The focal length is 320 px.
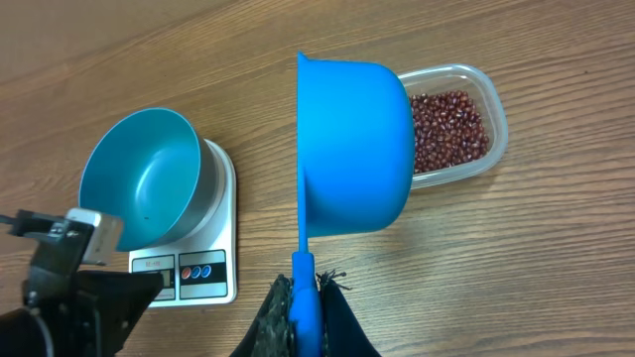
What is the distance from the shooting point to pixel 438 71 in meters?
0.32

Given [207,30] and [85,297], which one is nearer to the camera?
[85,297]

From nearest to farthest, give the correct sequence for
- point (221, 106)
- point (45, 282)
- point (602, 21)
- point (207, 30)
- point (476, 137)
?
point (45, 282)
point (476, 137)
point (602, 21)
point (221, 106)
point (207, 30)

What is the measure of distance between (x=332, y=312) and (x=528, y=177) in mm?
345

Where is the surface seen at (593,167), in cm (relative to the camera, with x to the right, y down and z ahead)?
(28.0, -1.0, 31.9)

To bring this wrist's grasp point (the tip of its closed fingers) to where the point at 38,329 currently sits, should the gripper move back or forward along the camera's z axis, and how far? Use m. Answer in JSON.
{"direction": "forward", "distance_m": 0.133}

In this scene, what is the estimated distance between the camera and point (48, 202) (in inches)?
20.92

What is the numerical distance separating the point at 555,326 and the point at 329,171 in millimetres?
315

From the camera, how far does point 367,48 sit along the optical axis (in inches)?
17.35

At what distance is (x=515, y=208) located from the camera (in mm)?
329

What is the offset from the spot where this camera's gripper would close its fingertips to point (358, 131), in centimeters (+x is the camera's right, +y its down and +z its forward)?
(1.5, -5.0, 1.2)

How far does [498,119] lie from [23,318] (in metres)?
0.41

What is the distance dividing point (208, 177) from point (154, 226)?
0.384ft

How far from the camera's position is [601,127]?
0.33 meters

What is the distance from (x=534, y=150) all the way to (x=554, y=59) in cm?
11.4

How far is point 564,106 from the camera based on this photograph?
34.4 cm

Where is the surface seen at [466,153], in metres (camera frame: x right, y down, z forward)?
(0.149, -0.023, 0.315)

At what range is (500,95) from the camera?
36.7 cm

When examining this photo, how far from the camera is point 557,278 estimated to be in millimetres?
301

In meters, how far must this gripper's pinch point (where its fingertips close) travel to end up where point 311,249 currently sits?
0.29

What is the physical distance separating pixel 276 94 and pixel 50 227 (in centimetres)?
30.4

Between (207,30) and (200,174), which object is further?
(207,30)

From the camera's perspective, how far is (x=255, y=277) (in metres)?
0.39

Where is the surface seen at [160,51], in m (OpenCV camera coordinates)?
(-0.272, -0.222, 0.564)

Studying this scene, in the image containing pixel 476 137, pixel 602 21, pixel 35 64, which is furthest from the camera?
pixel 35 64

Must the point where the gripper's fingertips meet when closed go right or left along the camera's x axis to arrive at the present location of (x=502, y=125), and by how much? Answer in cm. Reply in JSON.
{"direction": "right", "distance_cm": 16.8}

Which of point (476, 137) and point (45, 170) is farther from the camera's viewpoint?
point (45, 170)
